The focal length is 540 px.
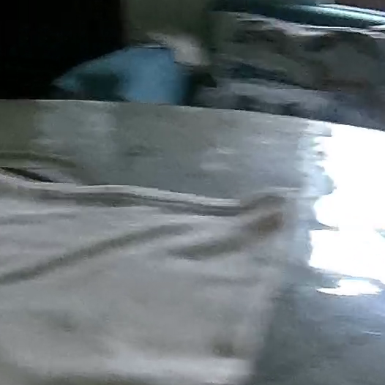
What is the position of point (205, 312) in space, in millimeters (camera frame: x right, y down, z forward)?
(6, 57, 258)

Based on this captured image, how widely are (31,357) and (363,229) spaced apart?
0.242 m

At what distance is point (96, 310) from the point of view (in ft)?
0.851

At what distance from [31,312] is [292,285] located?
0.470 feet

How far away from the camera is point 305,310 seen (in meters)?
0.277

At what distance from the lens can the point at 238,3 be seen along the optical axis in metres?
2.004

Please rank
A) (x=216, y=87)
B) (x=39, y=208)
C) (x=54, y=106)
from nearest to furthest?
(x=39, y=208) → (x=54, y=106) → (x=216, y=87)

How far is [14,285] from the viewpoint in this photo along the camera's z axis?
0.932 ft

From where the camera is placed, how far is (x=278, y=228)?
1.081ft

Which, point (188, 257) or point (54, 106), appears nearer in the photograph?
point (188, 257)

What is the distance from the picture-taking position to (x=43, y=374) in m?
0.217

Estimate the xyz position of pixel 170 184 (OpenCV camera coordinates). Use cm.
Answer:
(-1.7, -0.6, 42.2)

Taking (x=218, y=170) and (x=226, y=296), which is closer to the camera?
(x=226, y=296)

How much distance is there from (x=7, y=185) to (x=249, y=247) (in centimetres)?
20.8

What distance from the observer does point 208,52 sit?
1.869 m

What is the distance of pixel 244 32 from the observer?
1.814 metres

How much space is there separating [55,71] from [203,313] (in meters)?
2.423
